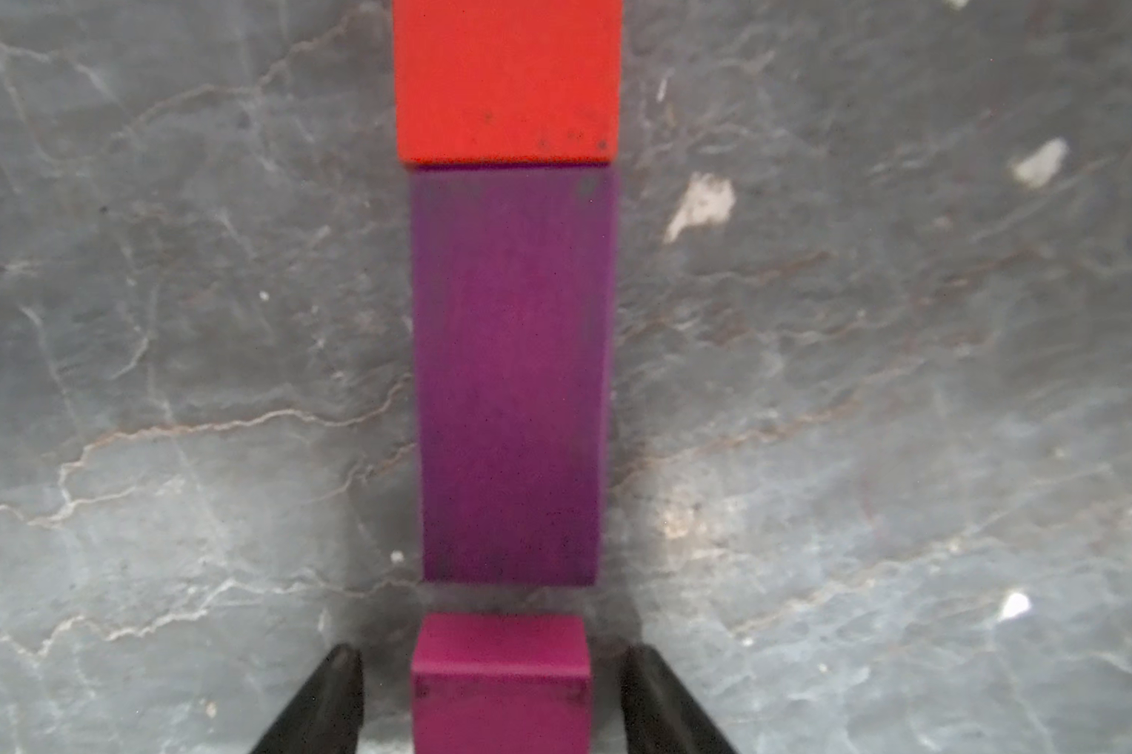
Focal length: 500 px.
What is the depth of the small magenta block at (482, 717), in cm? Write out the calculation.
Physical size ≈ 2.9 cm
Edges: (412, 716), (591, 719)
Size in pixels = sqrt((591 - 412)^2 + (719 - 716)^2) = 179 px
Depth = focal length * physical size / size in pixels = 500 * 2.9 / 179 = 8.1 cm
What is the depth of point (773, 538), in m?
0.090
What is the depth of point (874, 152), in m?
0.078
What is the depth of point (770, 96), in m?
0.077
